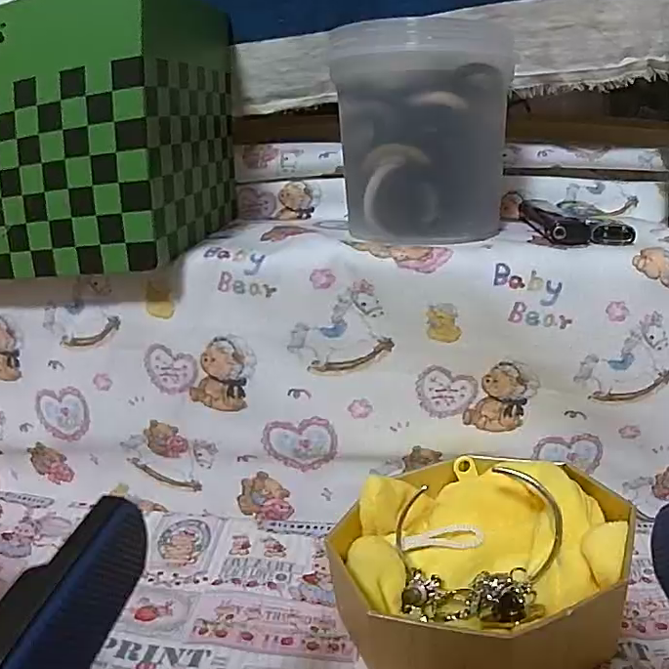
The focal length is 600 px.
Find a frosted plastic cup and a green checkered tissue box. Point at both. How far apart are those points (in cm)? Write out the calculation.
Frosted plastic cup: at (424, 85), depth ≈ 24.9 cm
Green checkered tissue box: at (55, 134), depth ≈ 21.8 cm
Difference across the image ≈ 16.1 cm
Depth difference = 24.9 − 21.8 = 3.1 cm
Distance = √(difference across the image² + depth difference²) = √(16.1² + 3.1²) = 16.4 cm
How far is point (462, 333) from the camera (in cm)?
26.5
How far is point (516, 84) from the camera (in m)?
0.314
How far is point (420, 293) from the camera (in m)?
0.259
